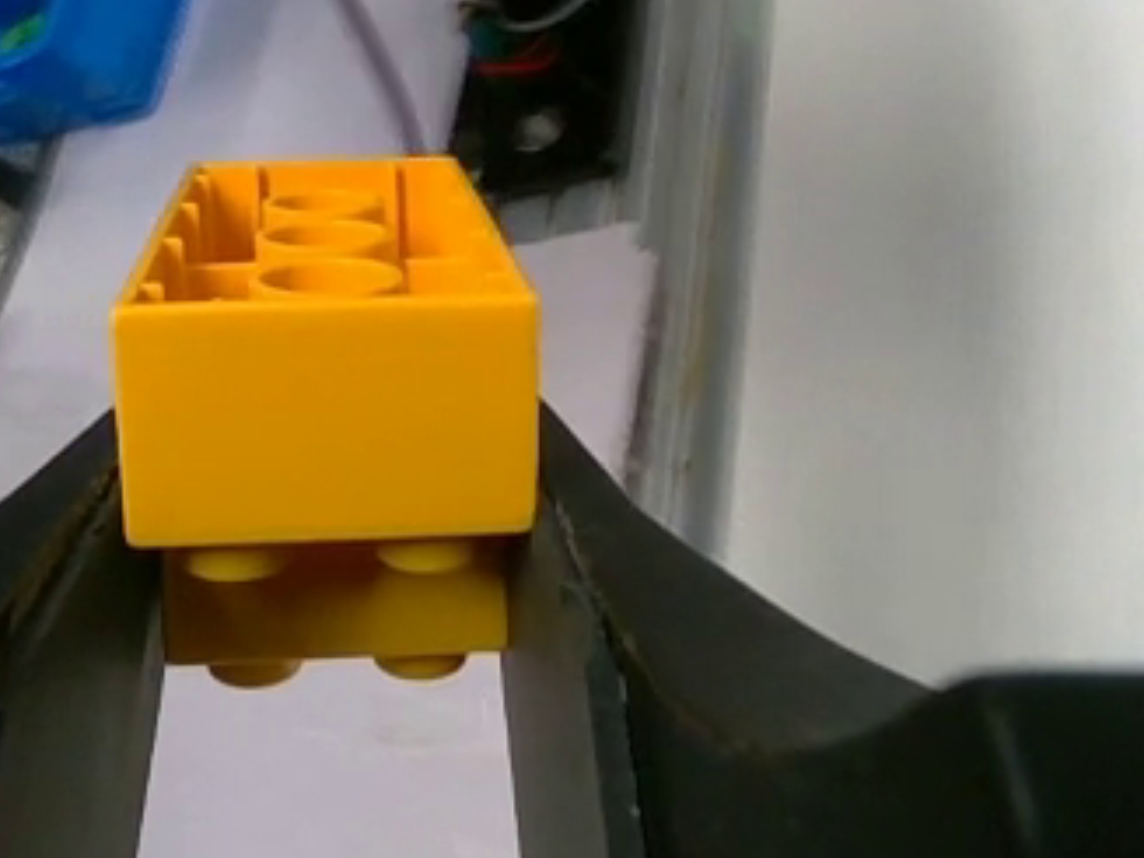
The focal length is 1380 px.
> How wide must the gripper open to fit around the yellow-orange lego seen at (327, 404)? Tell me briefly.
roughly 3.1 cm
